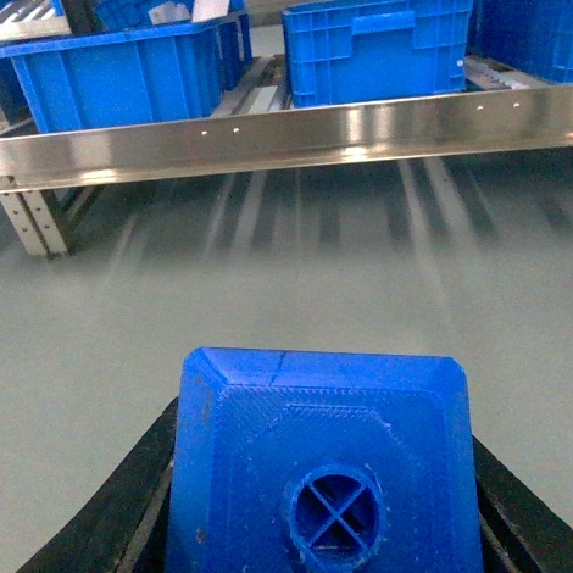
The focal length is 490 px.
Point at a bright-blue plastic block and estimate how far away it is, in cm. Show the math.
Position in the image: (322, 462)
Opposite edges: (174, 460), (472, 460)
Apparent span = 472 - 174 = 298 px
True span ≈ 4.1 cm
Distance = focal length * true span / apparent span = 490 * 4.1 / 298 = 6.7 cm
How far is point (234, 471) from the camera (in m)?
0.065
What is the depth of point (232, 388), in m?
0.067
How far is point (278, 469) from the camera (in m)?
0.066
